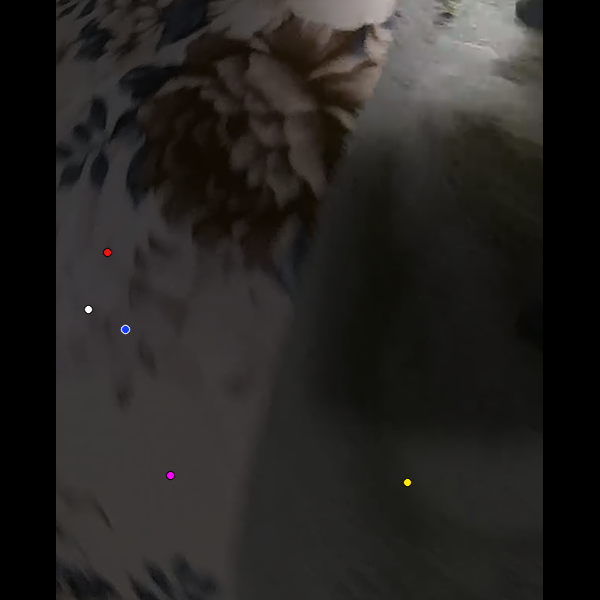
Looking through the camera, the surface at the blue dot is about 26.8 cm away.
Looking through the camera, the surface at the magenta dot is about 24.7 cm away.
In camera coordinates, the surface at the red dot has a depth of 28.1 cm.
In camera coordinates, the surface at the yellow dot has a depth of 18.7 cm.
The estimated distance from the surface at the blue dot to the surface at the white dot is 3.4 cm.
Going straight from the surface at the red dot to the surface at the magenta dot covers 13.7 cm.
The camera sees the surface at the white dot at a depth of 28.0 cm.
